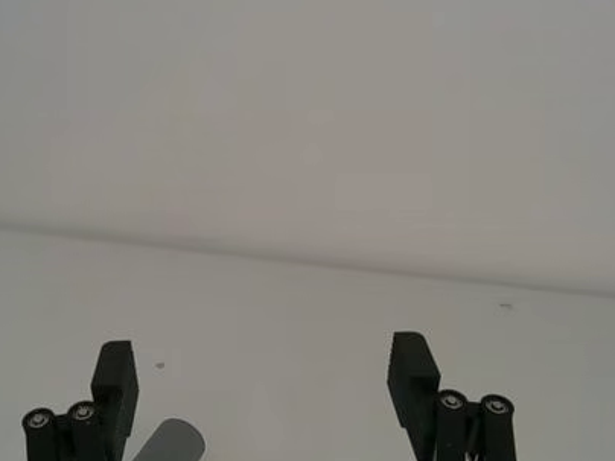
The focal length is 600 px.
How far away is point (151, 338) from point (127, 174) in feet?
0.576

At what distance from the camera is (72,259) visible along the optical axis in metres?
0.473

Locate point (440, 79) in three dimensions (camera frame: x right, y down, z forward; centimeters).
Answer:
(9.3, -10.6, 45.1)

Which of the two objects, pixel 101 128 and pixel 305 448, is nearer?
pixel 305 448

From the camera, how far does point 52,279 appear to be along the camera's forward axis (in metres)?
0.447

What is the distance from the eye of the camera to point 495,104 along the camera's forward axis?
1.499ft

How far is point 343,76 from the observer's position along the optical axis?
1.496 ft

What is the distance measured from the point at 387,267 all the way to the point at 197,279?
17.3cm

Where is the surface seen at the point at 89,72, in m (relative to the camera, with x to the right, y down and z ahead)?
(-0.174, -0.127, 0.472)

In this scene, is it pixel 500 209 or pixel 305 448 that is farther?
pixel 500 209

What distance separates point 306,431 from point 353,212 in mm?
217

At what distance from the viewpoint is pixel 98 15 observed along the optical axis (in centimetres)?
44.9

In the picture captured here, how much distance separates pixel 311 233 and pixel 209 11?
0.198 m

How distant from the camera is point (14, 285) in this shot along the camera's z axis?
17.16 inches

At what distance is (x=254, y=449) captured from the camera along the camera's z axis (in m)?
0.333

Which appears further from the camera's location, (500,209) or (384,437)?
(500,209)

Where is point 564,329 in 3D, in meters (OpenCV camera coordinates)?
(0.184, 0.072, 0.452)

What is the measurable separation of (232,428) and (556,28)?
334 millimetres

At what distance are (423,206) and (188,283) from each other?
202 millimetres

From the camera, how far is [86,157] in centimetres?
51.2

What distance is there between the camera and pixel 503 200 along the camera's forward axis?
1.634 feet
